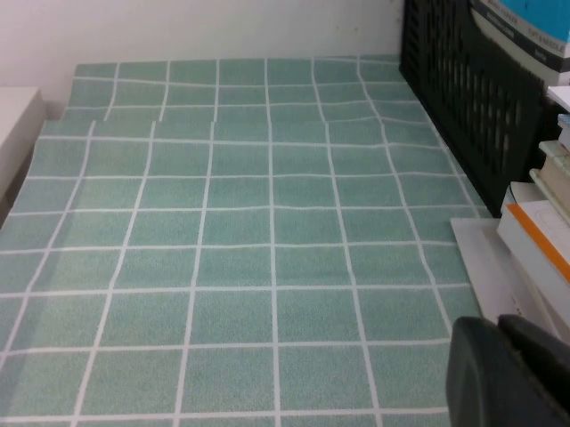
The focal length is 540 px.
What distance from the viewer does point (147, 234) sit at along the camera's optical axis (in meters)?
0.37

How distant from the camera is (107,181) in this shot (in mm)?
410

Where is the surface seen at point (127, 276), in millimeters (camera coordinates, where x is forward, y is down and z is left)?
(341, 35, 99)

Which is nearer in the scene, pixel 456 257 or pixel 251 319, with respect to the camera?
pixel 251 319

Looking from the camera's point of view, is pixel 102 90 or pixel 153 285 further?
pixel 102 90

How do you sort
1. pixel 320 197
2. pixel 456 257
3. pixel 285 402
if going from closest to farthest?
1. pixel 285 402
2. pixel 456 257
3. pixel 320 197

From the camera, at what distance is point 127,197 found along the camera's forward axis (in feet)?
1.30

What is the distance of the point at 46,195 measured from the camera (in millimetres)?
397

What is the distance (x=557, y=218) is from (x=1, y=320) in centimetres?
31.5

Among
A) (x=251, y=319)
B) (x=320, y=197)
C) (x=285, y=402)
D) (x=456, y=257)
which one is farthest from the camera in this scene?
(x=320, y=197)

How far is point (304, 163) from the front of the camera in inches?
17.09

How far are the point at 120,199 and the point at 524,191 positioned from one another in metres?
0.27

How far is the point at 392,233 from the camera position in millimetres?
375

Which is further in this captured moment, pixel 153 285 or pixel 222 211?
pixel 222 211

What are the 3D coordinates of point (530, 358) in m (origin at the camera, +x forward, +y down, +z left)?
(0.094, 0.024, -0.042)

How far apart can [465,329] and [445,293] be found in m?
0.23

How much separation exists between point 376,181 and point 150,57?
0.29 metres

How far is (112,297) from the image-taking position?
32.7 cm

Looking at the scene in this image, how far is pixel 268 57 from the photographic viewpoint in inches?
22.70

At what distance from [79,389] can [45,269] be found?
9.6cm

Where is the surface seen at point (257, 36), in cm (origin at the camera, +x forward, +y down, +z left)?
(56.1, -19.0, 3.0)

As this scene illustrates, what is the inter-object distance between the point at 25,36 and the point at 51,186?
21.8 centimetres

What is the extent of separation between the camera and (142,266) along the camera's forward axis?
0.35 m
